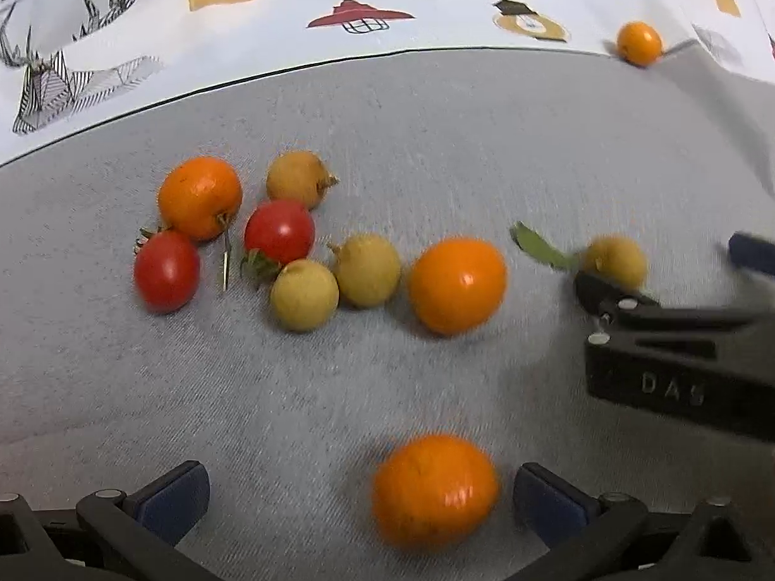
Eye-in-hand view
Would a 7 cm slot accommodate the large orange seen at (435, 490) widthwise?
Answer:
yes
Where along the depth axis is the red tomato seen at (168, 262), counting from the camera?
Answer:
About 17.6 cm.
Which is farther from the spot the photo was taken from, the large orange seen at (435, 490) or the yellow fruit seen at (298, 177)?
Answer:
That's the yellow fruit.
